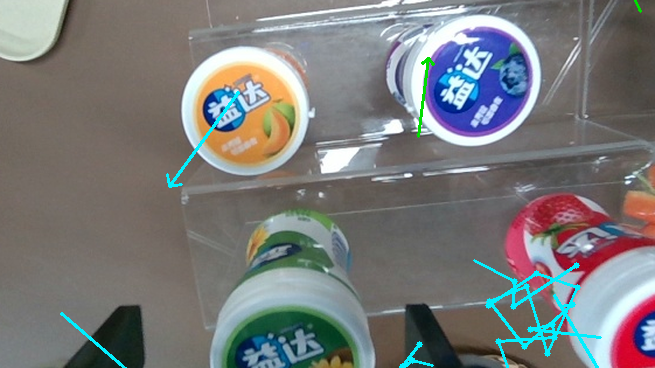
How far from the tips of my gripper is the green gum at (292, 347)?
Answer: 1.4 centimeters in a straight line.
